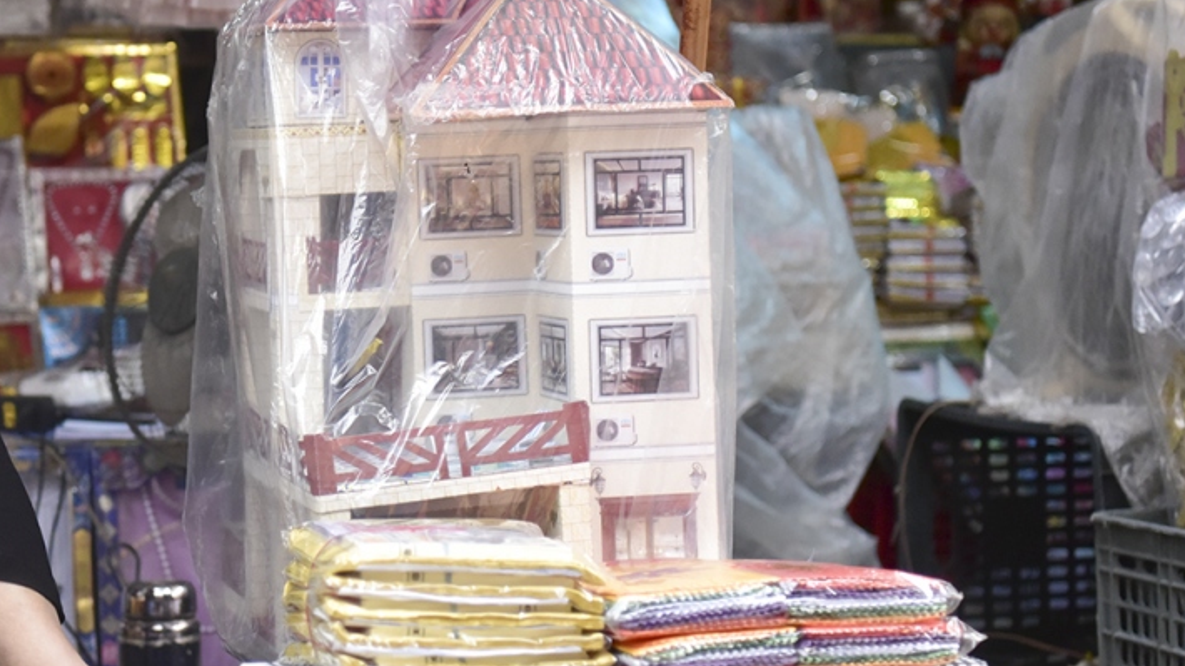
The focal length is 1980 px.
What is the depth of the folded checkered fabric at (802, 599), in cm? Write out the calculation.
Edges: (603, 599), (961, 599)
Actual size ≈ 32.5 cm
Size in the image = 961 − 603 = 358 px
Depth = focal length × actual size ÷ size in the image = 1980 × 32.5 ÷ 358 = 179.7 cm
